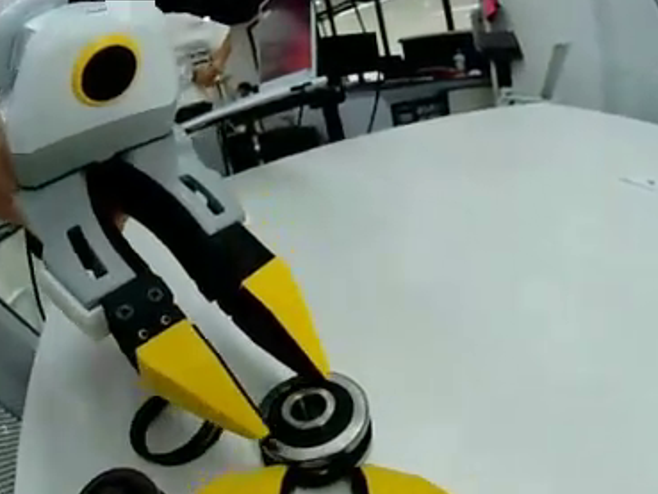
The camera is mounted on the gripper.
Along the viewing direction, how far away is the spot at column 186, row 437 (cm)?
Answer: 14.2 centimeters
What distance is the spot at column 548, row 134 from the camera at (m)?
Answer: 0.539 meters
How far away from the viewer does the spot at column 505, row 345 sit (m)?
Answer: 0.161 meters
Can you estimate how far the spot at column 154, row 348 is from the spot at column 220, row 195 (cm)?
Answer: 7.2 centimeters
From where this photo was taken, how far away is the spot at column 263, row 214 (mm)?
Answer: 375 millimeters
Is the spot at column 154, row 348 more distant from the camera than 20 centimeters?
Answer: No
